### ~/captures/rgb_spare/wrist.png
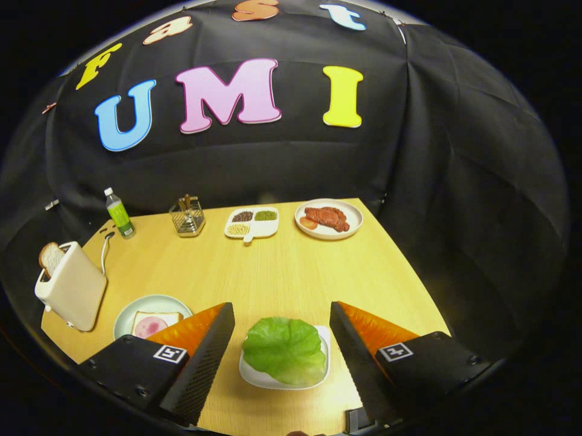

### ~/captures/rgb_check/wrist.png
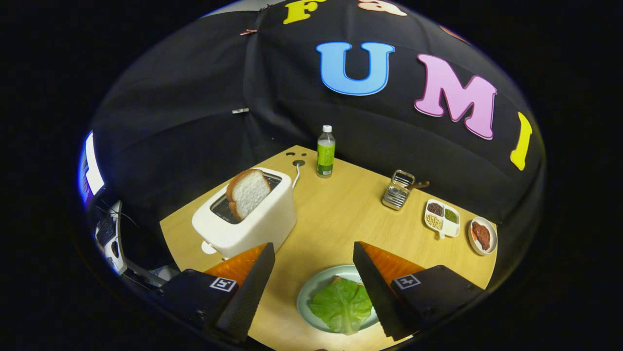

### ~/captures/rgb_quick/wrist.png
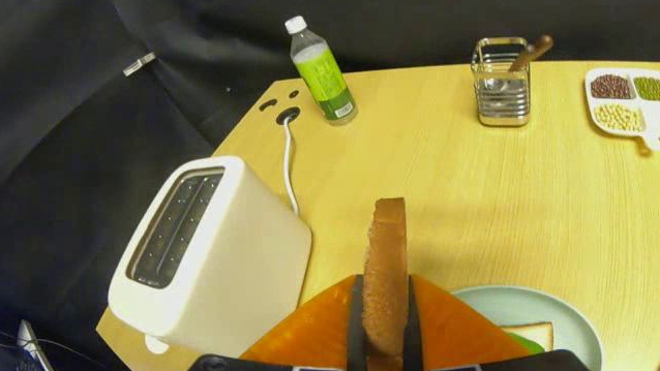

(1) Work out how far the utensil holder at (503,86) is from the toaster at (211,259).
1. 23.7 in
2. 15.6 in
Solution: 2.
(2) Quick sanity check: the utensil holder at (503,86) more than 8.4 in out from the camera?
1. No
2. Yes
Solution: 2.
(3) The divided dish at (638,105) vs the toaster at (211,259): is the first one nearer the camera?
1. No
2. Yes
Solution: 1.
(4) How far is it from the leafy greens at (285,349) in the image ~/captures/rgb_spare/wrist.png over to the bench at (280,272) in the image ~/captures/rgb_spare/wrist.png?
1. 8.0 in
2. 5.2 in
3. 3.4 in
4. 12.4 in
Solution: 1.
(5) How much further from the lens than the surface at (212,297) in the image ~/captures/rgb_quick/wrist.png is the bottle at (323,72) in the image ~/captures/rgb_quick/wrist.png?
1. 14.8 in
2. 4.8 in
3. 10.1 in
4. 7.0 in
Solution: 3.
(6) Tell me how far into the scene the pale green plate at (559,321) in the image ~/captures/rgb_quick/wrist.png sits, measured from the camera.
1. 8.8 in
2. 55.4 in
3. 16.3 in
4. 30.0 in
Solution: 1.
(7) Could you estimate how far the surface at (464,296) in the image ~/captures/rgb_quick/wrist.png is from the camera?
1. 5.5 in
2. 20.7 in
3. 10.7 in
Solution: 3.
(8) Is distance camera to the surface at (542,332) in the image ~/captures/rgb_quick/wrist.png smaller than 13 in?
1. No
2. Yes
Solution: 2.
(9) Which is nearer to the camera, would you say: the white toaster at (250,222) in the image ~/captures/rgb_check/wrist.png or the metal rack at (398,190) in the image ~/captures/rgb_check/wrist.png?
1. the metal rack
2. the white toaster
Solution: 2.
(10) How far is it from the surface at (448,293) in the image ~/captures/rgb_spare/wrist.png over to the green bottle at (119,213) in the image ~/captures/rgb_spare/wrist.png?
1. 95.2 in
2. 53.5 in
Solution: 2.
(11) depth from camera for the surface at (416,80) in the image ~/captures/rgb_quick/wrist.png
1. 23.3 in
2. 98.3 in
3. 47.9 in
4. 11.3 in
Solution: 1.
